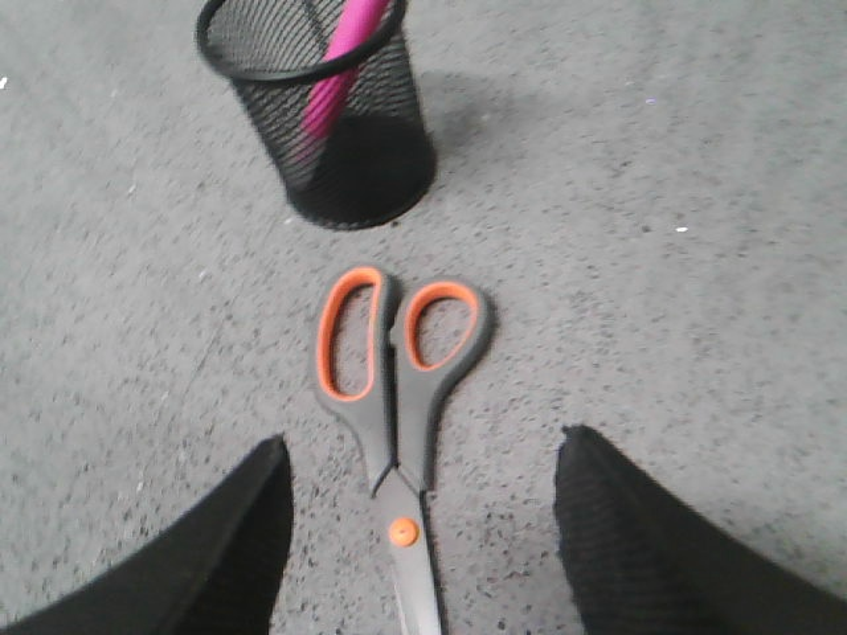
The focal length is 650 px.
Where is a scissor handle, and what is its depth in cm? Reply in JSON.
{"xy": [425, 384], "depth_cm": 25.8}
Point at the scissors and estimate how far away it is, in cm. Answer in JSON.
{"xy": [392, 417], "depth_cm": 25.6}
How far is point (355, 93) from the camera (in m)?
0.264
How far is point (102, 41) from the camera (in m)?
0.456
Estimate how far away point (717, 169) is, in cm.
30.4
